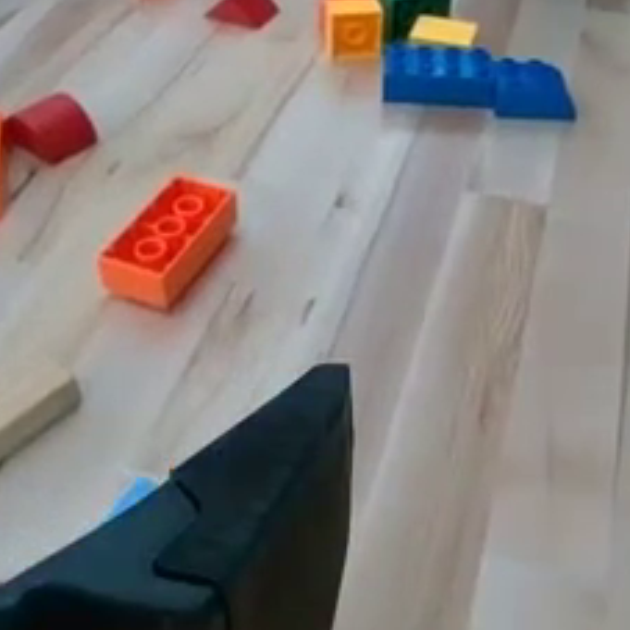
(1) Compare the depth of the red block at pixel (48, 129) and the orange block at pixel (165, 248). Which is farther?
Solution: The red block
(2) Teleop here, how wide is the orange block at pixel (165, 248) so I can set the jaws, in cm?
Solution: Roughly 4 centimetres
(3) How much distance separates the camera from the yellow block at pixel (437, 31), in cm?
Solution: Roughly 55 centimetres
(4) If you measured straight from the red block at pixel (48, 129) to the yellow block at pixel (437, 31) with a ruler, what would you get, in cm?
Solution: Roughly 23 centimetres
